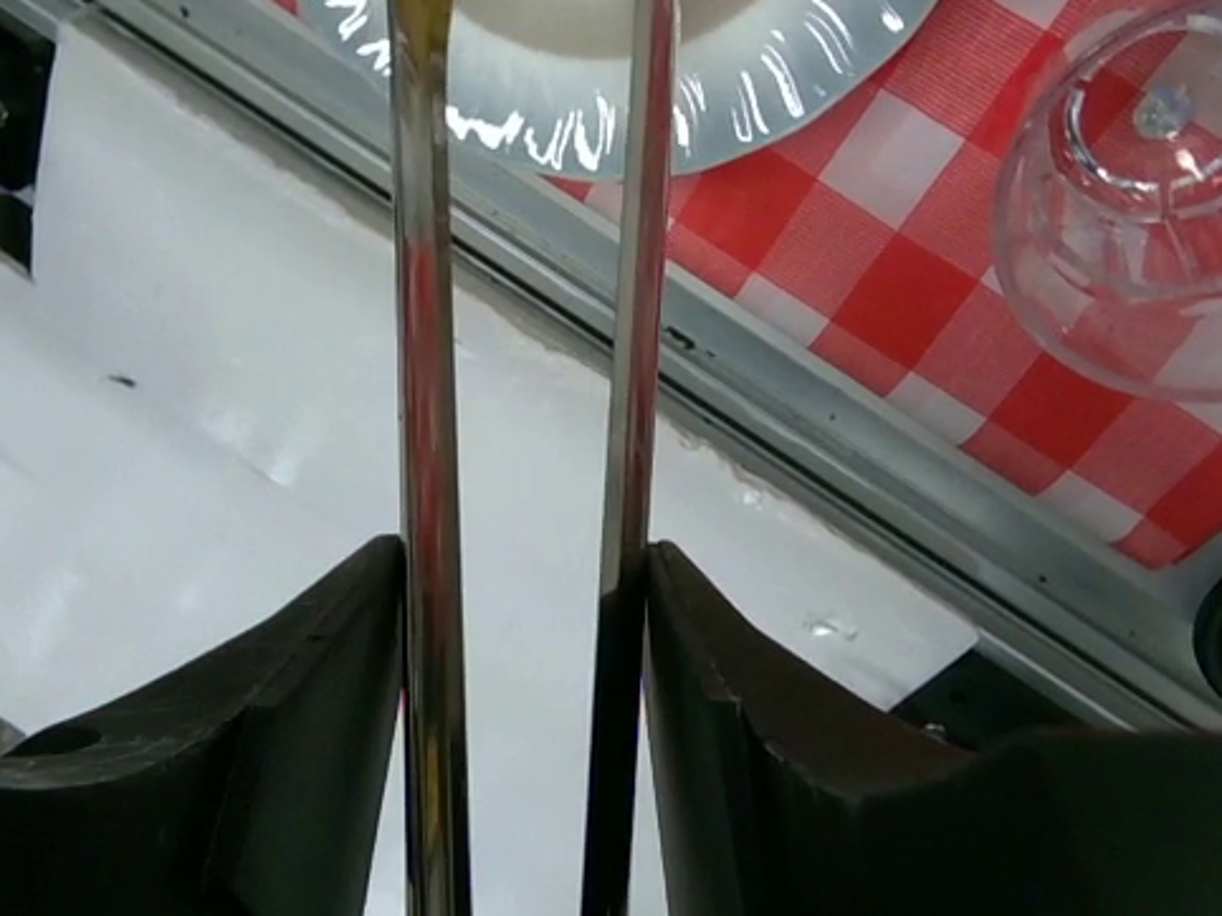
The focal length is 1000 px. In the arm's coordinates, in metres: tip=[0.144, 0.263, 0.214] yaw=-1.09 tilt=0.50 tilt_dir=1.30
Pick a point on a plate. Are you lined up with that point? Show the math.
Plate: pixel (841, 8)
Spot straight below the gripper: (522, 557)
Error right in the picture ≈ 0.015 m
Error up in the picture ≈ 0.057 m
Picture right, in the arm's axes = (cos(yaw), sin(yaw)) = (cos(-1.09), sin(-1.09)) = (0.462, -0.887)
Picture up, in the arm's axes = (-sin(yaw), cos(yaw)) = (0.887, 0.462)
Move = error right × picture right + error up × picture up = 0.015 × (0.462, -0.887) + 0.057 × (0.887, 0.462) = (0.057, 0.013) m
New position = tip + move = (0.144, 0.263) + (0.057, 0.013) = (0.201, 0.276) m
Distance to move = √(0.057² + 0.013²) = 0.058 m
Lined up (within 0.02 m)? 0.058 ≥ 0.02, so no
